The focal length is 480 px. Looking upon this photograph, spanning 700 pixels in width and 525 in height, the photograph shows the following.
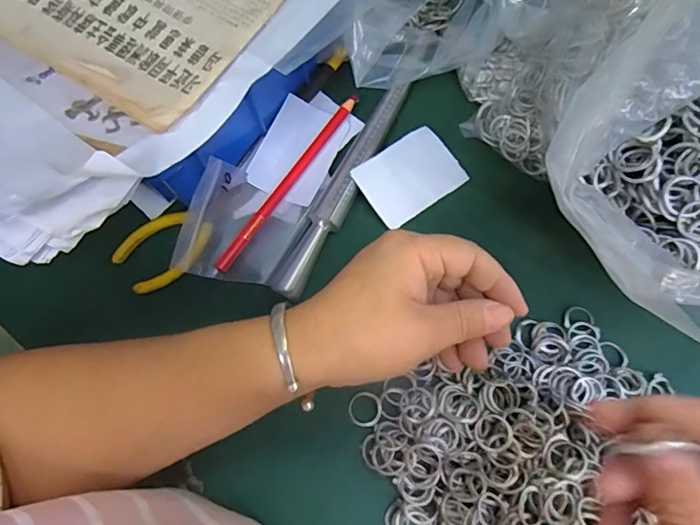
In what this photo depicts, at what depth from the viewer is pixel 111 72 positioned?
0.896ft

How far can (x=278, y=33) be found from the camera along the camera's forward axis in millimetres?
293

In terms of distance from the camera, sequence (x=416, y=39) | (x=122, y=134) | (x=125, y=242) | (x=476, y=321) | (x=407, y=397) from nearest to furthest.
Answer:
(x=476, y=321), (x=122, y=134), (x=407, y=397), (x=125, y=242), (x=416, y=39)

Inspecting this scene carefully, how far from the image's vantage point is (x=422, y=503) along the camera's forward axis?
29.3cm

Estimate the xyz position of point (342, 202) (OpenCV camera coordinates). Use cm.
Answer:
(-0.5, -4.3, 34.4)

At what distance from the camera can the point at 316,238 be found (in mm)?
339

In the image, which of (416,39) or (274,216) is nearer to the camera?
(274,216)

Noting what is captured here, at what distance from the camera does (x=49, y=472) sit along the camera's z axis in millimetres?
233

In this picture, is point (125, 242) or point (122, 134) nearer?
point (122, 134)

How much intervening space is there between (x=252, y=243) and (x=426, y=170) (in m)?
0.138

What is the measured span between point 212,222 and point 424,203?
6.12 inches

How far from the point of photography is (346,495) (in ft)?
0.999

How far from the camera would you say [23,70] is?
0.911 feet

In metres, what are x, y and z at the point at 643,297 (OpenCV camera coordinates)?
(0.122, 0.014, 0.201)

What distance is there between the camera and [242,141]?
0.362 metres

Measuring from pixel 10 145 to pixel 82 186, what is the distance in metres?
0.055

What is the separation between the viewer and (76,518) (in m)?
0.198

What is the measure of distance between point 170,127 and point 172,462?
0.188 meters

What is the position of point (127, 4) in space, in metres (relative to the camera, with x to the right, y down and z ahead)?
(-0.136, -0.158, 0.295)

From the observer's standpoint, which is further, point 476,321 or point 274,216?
point 274,216

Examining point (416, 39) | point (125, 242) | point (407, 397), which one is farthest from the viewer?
point (416, 39)

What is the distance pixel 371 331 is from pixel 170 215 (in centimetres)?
21.4

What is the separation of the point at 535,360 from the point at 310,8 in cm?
26.8
